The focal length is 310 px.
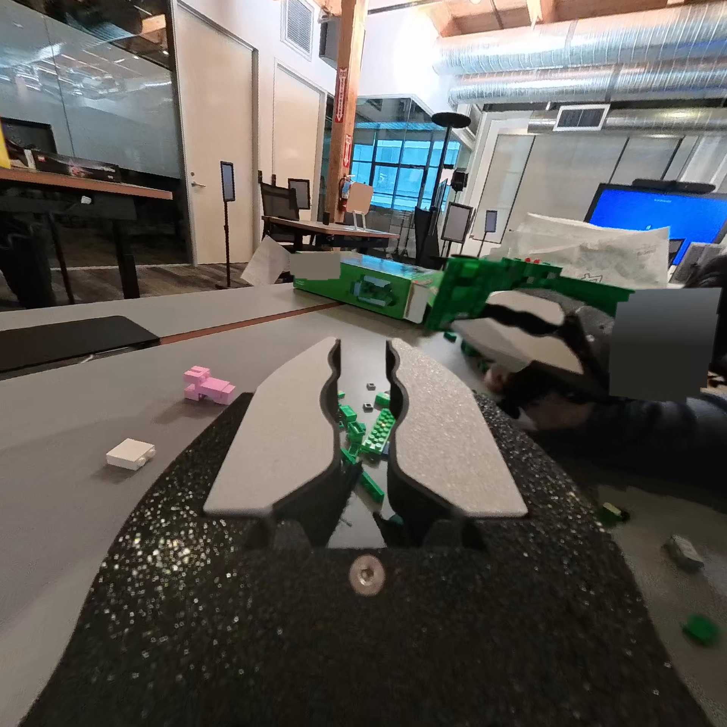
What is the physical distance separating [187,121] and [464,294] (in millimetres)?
4380

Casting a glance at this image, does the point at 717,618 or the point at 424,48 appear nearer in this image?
the point at 717,618

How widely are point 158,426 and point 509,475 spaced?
0.246 metres

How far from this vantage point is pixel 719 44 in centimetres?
292.3

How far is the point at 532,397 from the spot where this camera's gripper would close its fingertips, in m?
0.157

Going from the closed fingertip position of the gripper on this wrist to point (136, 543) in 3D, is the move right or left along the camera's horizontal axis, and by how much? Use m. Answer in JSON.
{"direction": "left", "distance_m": 0.043}

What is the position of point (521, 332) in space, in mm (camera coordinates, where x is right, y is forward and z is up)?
(107, 206, 21)

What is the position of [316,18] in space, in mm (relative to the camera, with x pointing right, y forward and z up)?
(-604, 3938, 4451)

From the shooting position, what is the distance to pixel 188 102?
318.1 centimetres

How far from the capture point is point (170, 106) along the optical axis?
3089 mm

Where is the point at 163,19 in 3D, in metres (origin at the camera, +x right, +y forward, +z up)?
(-1.848, 2.822, 3.182)

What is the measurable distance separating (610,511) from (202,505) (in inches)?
10.39

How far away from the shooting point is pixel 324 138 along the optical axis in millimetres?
4688

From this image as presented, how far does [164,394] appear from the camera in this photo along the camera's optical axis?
0.869ft

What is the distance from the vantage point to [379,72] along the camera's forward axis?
13.283 ft

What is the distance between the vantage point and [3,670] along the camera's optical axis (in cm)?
10.8

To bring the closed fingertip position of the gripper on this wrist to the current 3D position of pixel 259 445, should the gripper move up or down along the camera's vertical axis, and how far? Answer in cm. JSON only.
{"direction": "down", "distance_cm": 3.0}

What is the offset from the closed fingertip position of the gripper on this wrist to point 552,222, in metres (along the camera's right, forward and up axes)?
(0.346, 0.415, 0.249)

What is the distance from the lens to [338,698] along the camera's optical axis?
3.8cm

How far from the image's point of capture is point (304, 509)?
2.69 inches

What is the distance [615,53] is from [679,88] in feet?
3.300

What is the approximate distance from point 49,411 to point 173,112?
4254 mm

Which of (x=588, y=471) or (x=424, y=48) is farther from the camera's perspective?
(x=424, y=48)

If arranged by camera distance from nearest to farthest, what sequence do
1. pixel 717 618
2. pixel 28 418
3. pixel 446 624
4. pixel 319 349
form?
pixel 446 624
pixel 319 349
pixel 717 618
pixel 28 418

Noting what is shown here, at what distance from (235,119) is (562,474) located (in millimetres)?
4854

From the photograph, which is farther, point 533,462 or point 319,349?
point 319,349

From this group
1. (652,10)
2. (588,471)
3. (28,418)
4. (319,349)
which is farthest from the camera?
(652,10)
